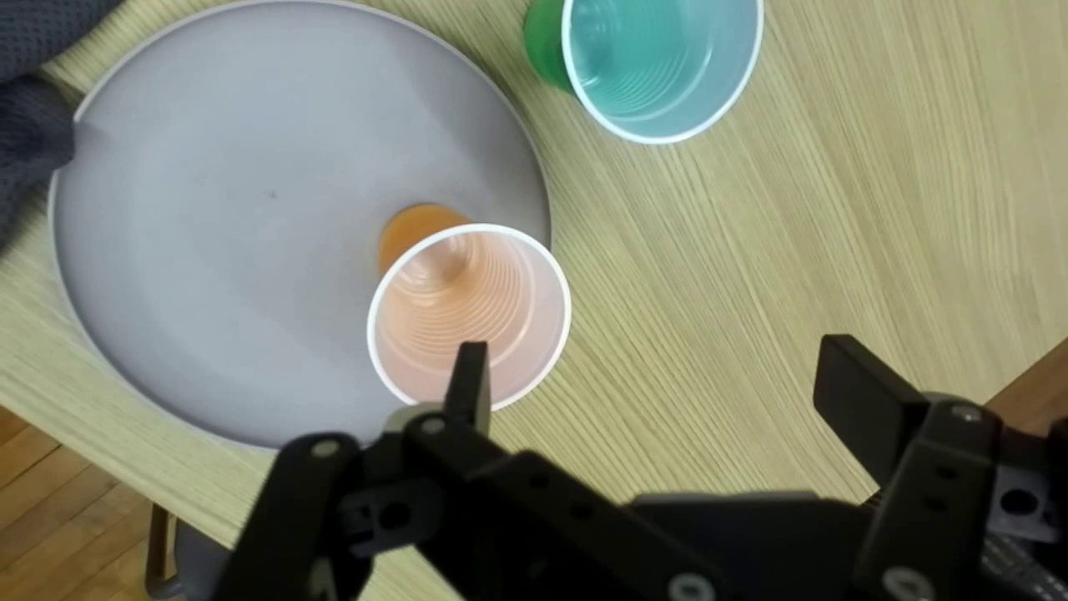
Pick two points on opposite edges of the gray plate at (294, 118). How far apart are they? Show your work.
Physical span ~ 25.8 cm
Edge pixels: (128, 382), (435, 38)
Span in the image = sqrt((435 - 128)**2 + (382 - 38)**2) = 461 px
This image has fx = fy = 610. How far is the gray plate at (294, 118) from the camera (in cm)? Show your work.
Depth = focal length * physical span / span in the image = 610 * 25.8 / 461 = 34.1 cm
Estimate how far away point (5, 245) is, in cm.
31.3
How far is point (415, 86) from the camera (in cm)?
33.6
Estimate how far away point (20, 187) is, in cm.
29.0
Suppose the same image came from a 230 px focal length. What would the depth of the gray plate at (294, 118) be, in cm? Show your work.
Depth = focal length * physical span / span in the image = 230 * 25.8 / 461 = 12.9 cm
